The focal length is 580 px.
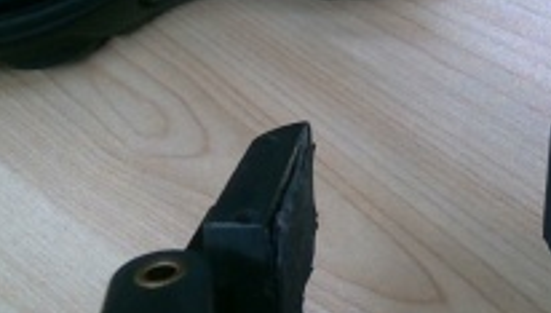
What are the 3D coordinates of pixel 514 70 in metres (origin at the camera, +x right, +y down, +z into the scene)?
(0.065, -0.023, 0.150)

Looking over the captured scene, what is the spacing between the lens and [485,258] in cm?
14.3

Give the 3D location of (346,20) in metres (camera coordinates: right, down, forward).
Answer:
(0.021, -0.040, 0.167)

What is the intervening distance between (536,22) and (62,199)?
0.470 ft

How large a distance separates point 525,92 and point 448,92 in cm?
2.1

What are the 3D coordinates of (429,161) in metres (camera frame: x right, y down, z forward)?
(0.041, 0.001, 0.152)

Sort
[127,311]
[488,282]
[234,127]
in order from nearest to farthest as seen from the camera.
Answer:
1. [127,311]
2. [488,282]
3. [234,127]

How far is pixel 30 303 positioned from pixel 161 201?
45mm

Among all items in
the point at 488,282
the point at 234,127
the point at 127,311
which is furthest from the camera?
the point at 234,127

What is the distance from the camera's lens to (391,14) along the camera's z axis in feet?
0.54

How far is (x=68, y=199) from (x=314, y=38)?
84mm

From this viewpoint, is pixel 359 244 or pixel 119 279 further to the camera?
pixel 359 244

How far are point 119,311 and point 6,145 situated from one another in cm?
13.9

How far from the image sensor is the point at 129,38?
0.18 m

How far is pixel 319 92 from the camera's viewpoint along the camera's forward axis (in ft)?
0.54

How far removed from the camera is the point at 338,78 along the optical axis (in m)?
0.16

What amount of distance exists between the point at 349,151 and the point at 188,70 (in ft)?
0.18

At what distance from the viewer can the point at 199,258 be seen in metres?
0.07

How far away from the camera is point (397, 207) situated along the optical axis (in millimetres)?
152

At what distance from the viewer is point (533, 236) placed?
0.14 metres

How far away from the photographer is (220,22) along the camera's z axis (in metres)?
0.18

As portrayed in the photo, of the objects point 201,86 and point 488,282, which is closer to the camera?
point 488,282

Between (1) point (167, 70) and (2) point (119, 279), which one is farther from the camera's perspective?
(1) point (167, 70)
